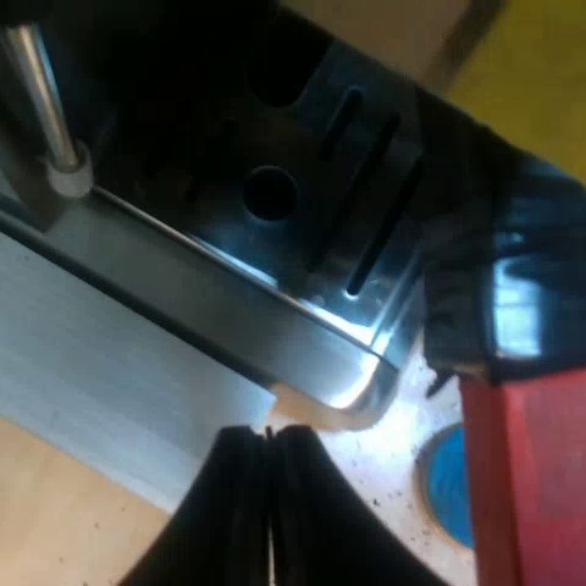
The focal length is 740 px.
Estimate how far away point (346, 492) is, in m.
0.09
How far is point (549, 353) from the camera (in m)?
0.12
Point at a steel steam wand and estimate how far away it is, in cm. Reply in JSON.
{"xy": [40, 98], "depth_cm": 16.8}
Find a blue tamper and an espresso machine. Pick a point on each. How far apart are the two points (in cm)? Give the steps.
Blue tamper: pixel (446, 482), depth ≈ 28.2 cm
Espresso machine: pixel (83, 330), depth ≈ 24.2 cm
Offset across the image ≈ 14.2 cm
Depth offset = 28.2 - 24.2 = 4.0 cm
Straight-line distance = √(offset across the image² + depth offset²) = √(14.2² + 4.0²) = 14.8 cm
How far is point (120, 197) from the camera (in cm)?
24.4
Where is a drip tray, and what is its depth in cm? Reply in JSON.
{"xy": [327, 221], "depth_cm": 25.0}
